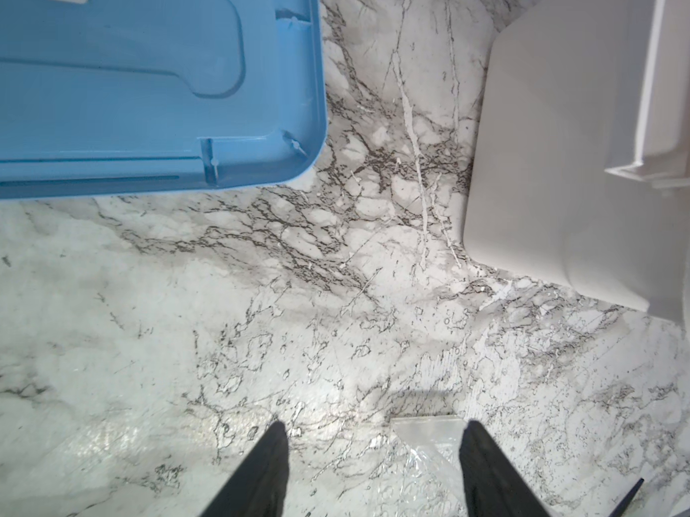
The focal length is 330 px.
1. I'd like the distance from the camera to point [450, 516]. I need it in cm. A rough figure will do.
The camera is 31 cm from point [450, 516].
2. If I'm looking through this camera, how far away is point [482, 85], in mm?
The camera is 277 mm from point [482, 85].
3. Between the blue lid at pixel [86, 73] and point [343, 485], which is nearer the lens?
The blue lid at pixel [86, 73] is in front.
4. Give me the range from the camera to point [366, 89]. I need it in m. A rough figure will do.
Looks like 0.24 m.
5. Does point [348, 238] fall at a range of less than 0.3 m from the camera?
Yes
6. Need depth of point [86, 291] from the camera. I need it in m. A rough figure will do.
Its depth is about 0.19 m.
